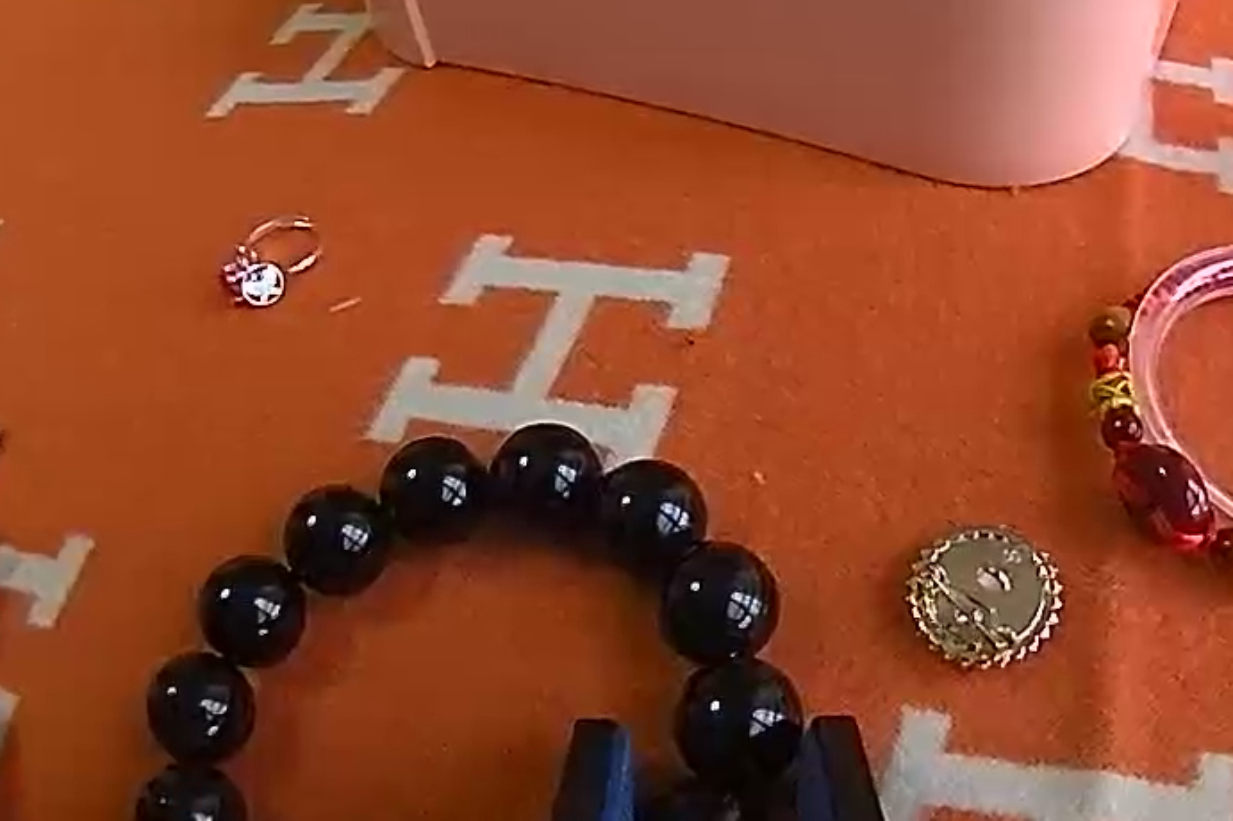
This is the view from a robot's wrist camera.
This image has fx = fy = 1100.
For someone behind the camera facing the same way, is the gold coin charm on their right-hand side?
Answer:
yes
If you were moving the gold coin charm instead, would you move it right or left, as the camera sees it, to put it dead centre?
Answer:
left
